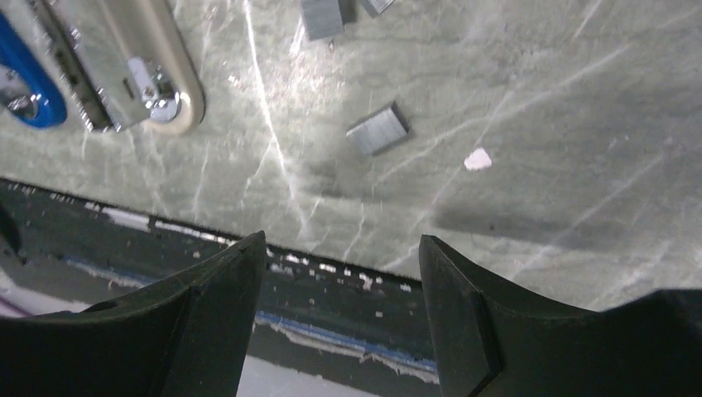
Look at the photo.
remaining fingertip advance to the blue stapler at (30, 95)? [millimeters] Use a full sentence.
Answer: The gripper's remaining advance to be level with the blue stapler at (30, 95) is 69 millimeters.
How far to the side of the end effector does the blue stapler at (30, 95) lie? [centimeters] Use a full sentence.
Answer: Laterally, the blue stapler at (30, 95) lies away from the gripper tips by 15.6 centimeters to the left.
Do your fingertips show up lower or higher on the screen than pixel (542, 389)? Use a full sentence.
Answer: In the 2D image, the fingertips appear higher than pixel (542, 389).
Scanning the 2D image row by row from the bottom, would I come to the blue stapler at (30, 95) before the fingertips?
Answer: No.
